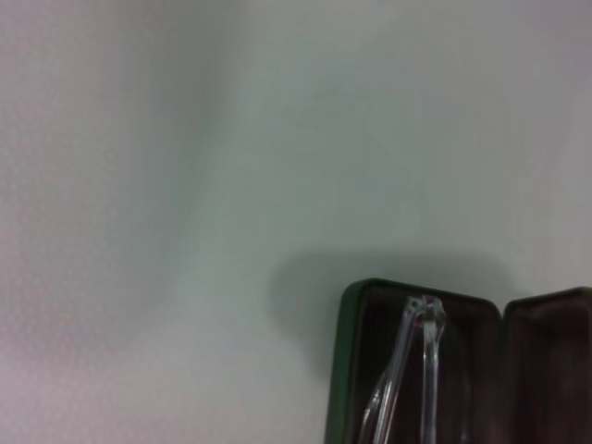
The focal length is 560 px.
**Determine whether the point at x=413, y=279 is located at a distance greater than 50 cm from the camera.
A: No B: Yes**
A

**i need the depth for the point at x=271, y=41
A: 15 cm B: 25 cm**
B

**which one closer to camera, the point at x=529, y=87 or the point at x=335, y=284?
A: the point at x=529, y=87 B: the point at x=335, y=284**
B

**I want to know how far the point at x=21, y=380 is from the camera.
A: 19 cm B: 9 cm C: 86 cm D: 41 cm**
A

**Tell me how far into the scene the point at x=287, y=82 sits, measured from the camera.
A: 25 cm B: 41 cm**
A

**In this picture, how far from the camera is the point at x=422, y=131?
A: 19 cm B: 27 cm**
B

